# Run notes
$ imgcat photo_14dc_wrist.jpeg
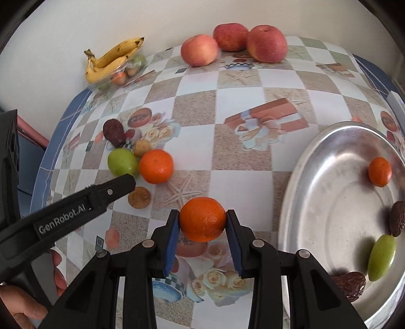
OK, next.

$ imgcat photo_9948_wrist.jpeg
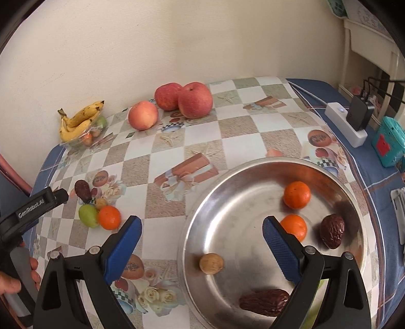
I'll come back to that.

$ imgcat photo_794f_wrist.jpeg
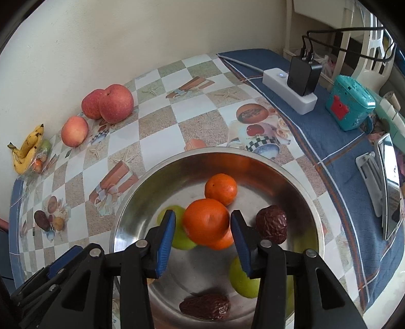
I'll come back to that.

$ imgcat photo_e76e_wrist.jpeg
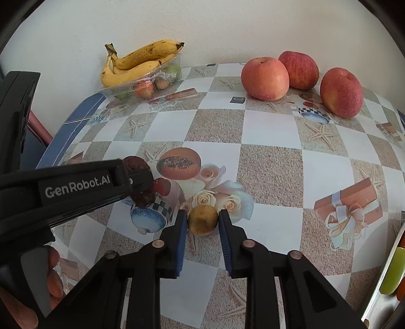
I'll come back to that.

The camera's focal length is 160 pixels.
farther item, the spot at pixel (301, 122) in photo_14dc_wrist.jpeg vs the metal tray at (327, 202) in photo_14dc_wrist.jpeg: spot at pixel (301, 122) in photo_14dc_wrist.jpeg
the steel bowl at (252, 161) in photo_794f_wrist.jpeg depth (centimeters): 16.9
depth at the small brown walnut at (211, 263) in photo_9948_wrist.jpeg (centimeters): 14.1
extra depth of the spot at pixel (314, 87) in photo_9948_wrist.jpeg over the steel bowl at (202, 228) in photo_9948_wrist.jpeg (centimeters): 16.8
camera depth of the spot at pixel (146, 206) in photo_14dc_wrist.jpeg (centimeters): 17.4
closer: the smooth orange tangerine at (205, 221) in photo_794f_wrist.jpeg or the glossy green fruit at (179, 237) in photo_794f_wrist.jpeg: smooth orange tangerine
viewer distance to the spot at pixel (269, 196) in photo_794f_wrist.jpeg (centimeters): 16.9
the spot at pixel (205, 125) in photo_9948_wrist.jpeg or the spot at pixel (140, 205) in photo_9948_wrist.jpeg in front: spot at pixel (140, 205) in photo_9948_wrist.jpeg
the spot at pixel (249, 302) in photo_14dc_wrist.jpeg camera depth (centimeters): 10.2
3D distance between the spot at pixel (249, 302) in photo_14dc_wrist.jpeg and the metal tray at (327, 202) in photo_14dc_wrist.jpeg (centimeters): 12.6
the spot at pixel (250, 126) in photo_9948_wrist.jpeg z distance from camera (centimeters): 26.8
